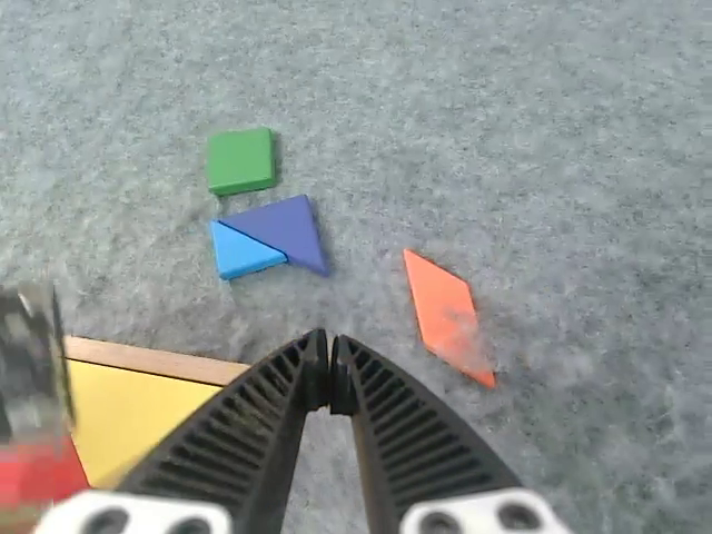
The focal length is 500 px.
point <537, 95>/point <282, 365> closer to camera: Point <282, 365>.
point <332, 495> vs the green square at <239, 160> farther: The green square at <239, 160>.
distance camera to point <176, 239>: 27.0 centimeters.
sensor-to-point <387, 272> distance: 24.9 centimeters.
point <218, 307> depth (from camera): 25.0 centimeters.
point <572, 313> distance from lens: 23.0 centimeters.
